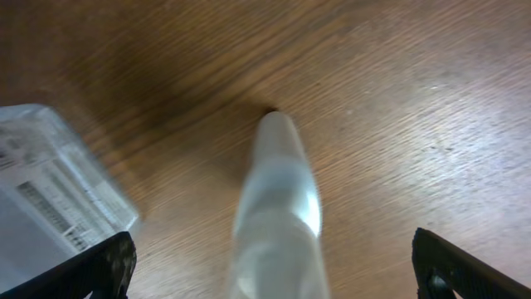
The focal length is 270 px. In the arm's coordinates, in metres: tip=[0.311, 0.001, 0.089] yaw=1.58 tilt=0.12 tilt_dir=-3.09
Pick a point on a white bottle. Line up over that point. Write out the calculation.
White bottle: pixel (277, 270)
Spot straight below the gripper: (262, 247)
Offset right in the picture ≈ 0.004 m
Offset up in the picture ≈ 0.006 m, after correcting for the viewing angle (in raw pixels, the point is below the landing spot)
Picture right, in the arm's axes = (cos(yaw), sin(yaw)) = (cos(1.58), sin(1.58)) = (-0.009, 1.000)
Picture up, in the arm's axes = (-sin(yaw), cos(yaw)) = (-1.000, -0.009)
Move = offset right * picture right + offset up * picture up = 0.004 * (-0.009, 1.000) + 0.006 * (-1.000, -0.009) = (-0.006, 0.004) m
Target = tip + move = (0.311, 0.001) + (-0.006, 0.004) = (0.305, 0.005) m
Distance to move = sqrt((-0.006)^2 + 0.004^2) = 0.007 m
Lined up to begin with (within 0.02 m)? 0.007 < 0.02, so yes
